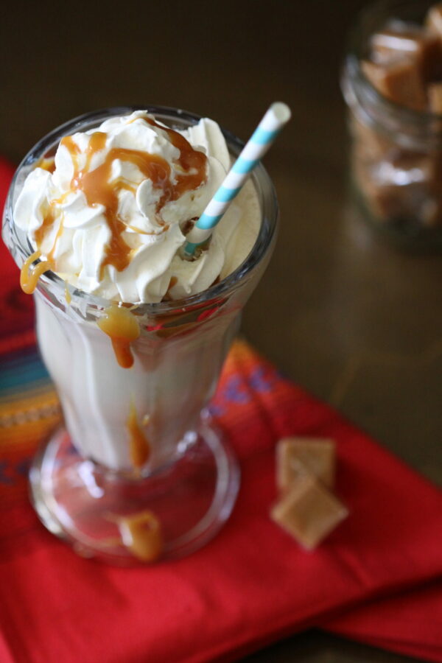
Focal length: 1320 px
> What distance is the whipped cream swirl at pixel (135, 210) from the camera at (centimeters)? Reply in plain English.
Measured from the camera, the whipped cream swirl at pixel (135, 210) is 42.3 centimeters away.
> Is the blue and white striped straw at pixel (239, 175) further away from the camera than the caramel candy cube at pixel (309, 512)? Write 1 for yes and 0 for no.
0
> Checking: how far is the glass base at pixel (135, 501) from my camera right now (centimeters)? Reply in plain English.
The z-distance from the camera to the glass base at pixel (135, 501) is 58.7 centimeters.
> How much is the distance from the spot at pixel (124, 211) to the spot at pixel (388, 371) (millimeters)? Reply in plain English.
Between the spot at pixel (124, 211) and the spot at pixel (388, 371), the distance is 225 millimeters.
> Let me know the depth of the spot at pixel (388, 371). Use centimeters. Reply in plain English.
From where the picture was taken, the spot at pixel (388, 371) is about 61.2 centimeters away.
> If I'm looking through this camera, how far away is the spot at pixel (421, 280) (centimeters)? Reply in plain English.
The depth of the spot at pixel (421, 280) is 64.6 centimeters.
